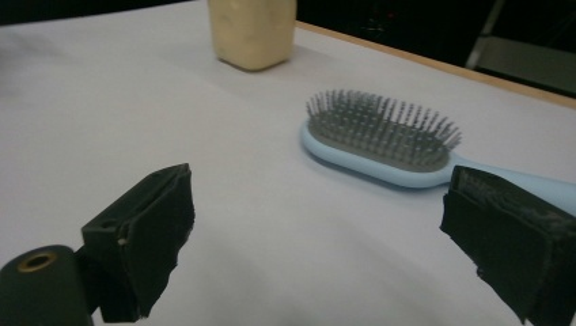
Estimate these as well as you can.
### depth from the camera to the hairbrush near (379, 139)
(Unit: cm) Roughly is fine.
21 centimeters

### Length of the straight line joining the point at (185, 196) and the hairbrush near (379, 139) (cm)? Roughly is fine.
16 centimeters

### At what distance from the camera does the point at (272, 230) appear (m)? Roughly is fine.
0.18 meters

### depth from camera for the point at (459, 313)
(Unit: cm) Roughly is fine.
15 centimeters

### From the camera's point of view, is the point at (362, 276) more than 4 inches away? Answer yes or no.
yes

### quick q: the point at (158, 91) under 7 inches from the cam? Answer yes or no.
no

